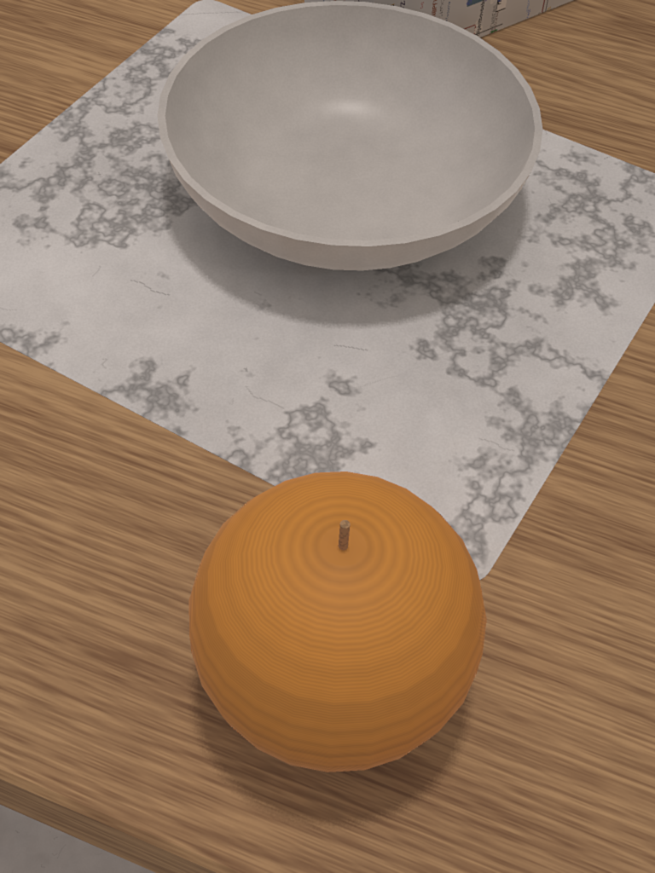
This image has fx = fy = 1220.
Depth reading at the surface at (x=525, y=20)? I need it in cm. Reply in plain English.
That's 58.4cm.

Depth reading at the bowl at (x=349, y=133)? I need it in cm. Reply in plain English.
That's 52.1cm.

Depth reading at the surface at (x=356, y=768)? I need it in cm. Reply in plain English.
That's 32.6cm.

